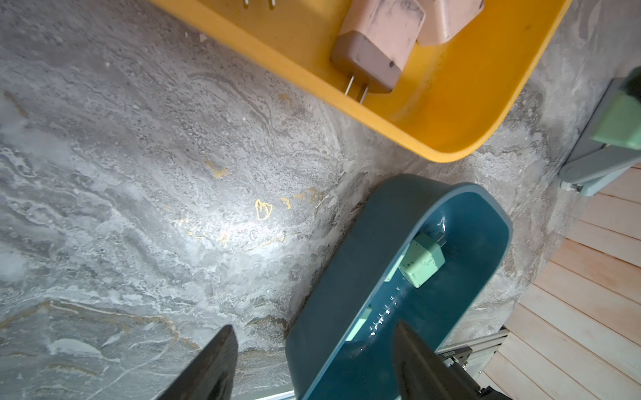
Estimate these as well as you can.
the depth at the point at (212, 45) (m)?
about 0.119 meters
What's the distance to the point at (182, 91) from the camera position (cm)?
about 12.1 centimeters
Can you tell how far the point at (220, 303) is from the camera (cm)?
about 18.5 centimeters
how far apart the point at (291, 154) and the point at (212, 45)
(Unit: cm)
about 7.3 centimeters
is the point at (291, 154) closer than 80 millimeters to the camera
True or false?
false
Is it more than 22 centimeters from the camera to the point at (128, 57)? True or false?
false
